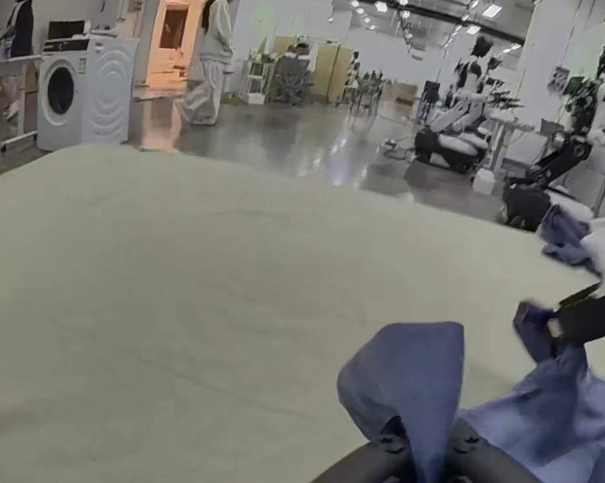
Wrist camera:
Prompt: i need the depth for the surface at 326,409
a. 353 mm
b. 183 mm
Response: a.

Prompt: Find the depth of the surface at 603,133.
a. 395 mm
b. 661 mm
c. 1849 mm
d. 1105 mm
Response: c.

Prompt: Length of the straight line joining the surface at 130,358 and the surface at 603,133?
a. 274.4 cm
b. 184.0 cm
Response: a.

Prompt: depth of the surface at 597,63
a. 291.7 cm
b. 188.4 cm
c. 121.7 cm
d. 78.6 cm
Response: b.

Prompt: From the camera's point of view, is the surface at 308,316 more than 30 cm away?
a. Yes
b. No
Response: a.

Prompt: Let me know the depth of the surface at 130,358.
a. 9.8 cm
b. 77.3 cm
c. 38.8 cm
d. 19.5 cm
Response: c.

